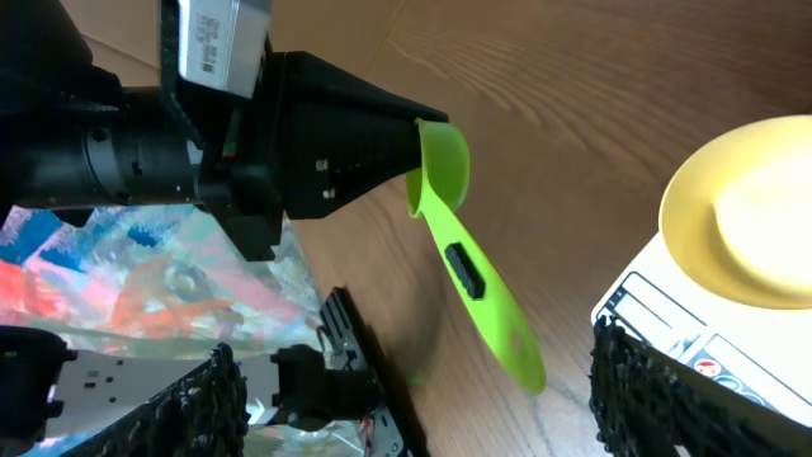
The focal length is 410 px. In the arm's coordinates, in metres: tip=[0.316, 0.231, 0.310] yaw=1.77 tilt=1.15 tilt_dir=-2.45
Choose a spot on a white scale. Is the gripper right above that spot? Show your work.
White scale: pixel (742, 343)
Spot straight below the gripper: (736, 430)
Gap right in the image ≈ 0.026 m
Gap up in the image ≈ 0.052 m
Image right, in the arm's axes = (cos(yaw), sin(yaw)) = (cos(1.77), sin(1.77)) = (-0.198, 0.980)
Image up, in the arm's axes = (-sin(yaw), cos(yaw)) = (-0.980, -0.198)
Move = gap right × image right + gap up × image up = 0.026 × (-0.198, 0.980) + 0.052 × (-0.980, -0.198) = (-0.056, 0.015) m
Target = tip + move = (0.316, 0.231) + (-0.056, 0.015) = (0.260, 0.246) m
Distance to move = √((-0.056)² + 0.015²) = 0.058 m
Lined up (within 0.02 m)? 0.058 ≥ 0.02, so no
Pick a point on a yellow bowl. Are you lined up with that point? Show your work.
Yellow bowl: pixel (765, 150)
Spot straight below the gripper: (736, 430)
Gap right in the image ≈ 0.081 m
Gap up in the image ≈ 0.160 m
Image right, in the arm's axes = (cos(yaw), sin(yaw)) = (cos(1.77), sin(1.77)) = (-0.198, 0.980)
Image up, in the arm's axes = (-sin(yaw), cos(yaw)) = (-0.980, -0.198)
Move = gap right × image right + gap up × image up = 0.081 × (-0.198, 0.980) + 0.160 × (-0.980, -0.198) = (-0.173, 0.048) m
Target = tip + move = (0.316, 0.231) + (-0.173, 0.048) = (0.143, 0.279) m
Distance to move = √((-0.173)² + 0.048²) = 0.180 m
Lined up (within 0.02 m)? 0.180 ≥ 0.02, so no
